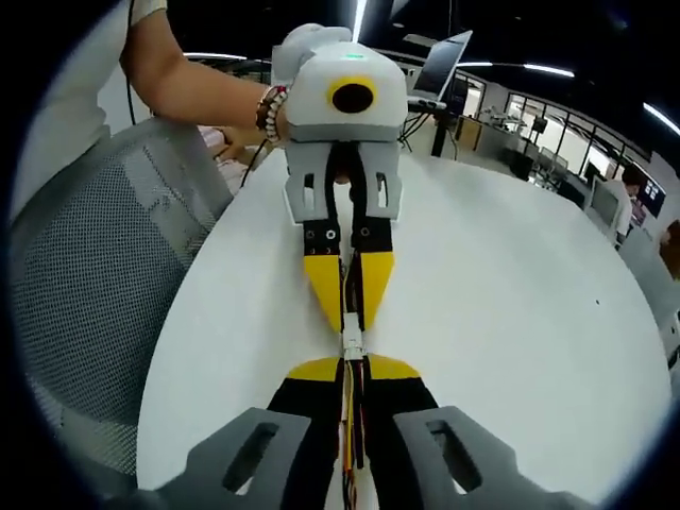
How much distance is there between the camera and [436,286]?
208 millimetres

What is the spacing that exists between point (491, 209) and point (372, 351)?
0.35m

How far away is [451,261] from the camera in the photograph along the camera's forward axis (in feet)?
0.77

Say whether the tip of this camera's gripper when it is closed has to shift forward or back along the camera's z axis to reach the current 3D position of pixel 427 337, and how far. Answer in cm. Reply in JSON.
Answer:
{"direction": "forward", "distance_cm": 3.9}

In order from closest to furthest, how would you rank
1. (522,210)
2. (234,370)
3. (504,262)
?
(234,370) → (504,262) → (522,210)

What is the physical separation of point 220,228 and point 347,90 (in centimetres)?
22.5

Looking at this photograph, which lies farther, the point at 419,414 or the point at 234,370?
the point at 234,370

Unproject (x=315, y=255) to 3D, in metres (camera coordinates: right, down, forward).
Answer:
(-0.020, -0.002, 0.133)

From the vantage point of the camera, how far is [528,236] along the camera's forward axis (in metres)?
0.30

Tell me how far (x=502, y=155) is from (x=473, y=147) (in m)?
0.69

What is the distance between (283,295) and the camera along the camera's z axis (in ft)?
0.61

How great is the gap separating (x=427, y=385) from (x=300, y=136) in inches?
7.79

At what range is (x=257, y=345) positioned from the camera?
0.495ft

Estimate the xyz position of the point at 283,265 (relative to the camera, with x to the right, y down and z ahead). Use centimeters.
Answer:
(-6.3, 0.6, 21.3)

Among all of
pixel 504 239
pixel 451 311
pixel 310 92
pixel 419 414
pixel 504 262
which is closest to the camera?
pixel 419 414

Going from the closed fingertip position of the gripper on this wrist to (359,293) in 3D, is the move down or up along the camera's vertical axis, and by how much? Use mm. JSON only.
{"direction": "up", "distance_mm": 34}

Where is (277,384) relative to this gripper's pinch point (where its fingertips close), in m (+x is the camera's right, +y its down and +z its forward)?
(-0.060, 0.031, 0.004)

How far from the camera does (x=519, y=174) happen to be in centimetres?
328.9

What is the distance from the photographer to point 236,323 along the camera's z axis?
16.2cm

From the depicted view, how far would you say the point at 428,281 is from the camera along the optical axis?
0.21 m

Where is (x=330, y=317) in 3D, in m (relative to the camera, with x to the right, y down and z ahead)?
(-0.010, 0.035, 0.133)

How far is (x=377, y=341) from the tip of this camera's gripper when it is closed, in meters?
0.04

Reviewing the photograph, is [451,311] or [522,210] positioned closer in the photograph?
[451,311]

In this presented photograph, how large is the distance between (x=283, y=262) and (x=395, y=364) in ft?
0.51

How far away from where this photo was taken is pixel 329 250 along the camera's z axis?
134 mm

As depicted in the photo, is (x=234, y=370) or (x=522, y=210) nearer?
(x=234, y=370)

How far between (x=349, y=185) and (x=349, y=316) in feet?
0.85
